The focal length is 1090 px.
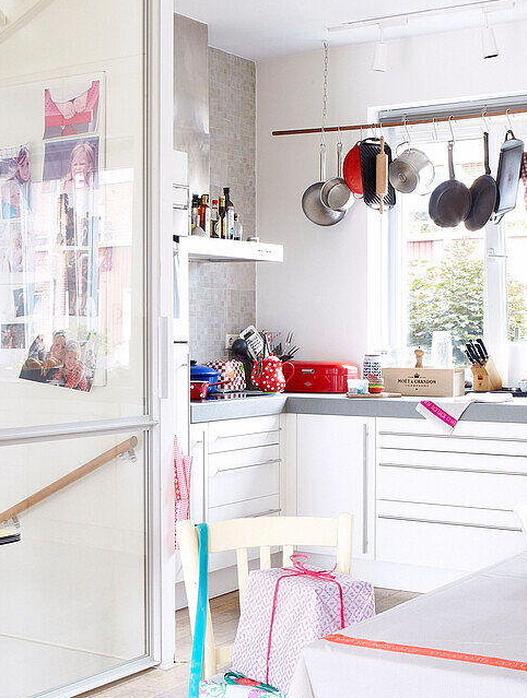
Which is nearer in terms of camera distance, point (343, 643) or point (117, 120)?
point (343, 643)

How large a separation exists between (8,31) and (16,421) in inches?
47.5

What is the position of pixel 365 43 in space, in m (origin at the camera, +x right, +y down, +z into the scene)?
(0.54, -1.60, 5.81)

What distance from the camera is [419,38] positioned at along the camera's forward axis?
564cm

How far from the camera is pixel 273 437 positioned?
5.28 metres

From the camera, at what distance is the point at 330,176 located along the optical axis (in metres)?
5.93

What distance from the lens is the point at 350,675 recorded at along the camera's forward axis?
5.17 ft

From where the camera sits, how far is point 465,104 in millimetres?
5646

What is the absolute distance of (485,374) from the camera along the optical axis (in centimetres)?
540

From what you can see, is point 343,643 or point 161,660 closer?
point 343,643

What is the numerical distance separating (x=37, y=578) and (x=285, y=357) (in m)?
2.69

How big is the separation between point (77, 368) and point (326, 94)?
2.82 meters

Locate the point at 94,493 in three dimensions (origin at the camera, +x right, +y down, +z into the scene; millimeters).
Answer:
(-582, 498, 3757)

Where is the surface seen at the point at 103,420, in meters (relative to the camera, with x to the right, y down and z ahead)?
(-0.56, 0.25, 3.80)

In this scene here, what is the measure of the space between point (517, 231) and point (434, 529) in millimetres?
1637

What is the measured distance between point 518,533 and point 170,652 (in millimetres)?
1661

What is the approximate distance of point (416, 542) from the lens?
498cm

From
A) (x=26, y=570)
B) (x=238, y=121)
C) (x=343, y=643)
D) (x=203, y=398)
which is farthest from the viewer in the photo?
(x=238, y=121)

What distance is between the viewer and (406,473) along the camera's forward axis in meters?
5.02

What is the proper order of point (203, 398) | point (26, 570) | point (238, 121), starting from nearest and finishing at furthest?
1. point (26, 570)
2. point (203, 398)
3. point (238, 121)

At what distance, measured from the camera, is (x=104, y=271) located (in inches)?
150

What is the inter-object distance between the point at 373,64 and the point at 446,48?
17.0 inches

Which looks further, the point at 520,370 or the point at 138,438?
the point at 520,370
